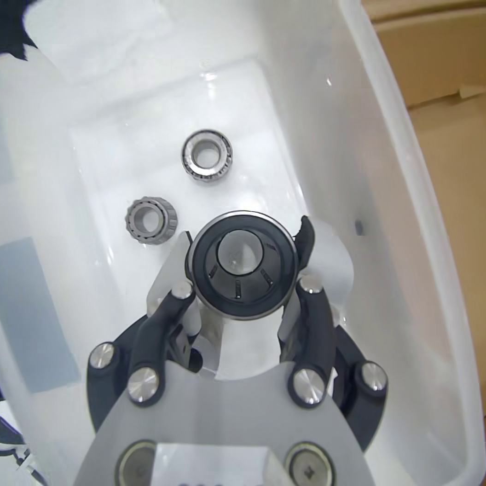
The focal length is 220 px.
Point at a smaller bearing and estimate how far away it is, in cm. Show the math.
Position in the image: (144, 206)
Endpoints: (125, 220), (177, 220)
Apparent size = 177 - 125 = 52 px
Real size ≈ 3.7 cm
Depth = focal length * real size / apparent size = 220 * 3.7 / 52 = 15.7 cm
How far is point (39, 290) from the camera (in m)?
0.181
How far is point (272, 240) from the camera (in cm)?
10.3
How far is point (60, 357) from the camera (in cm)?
18.1
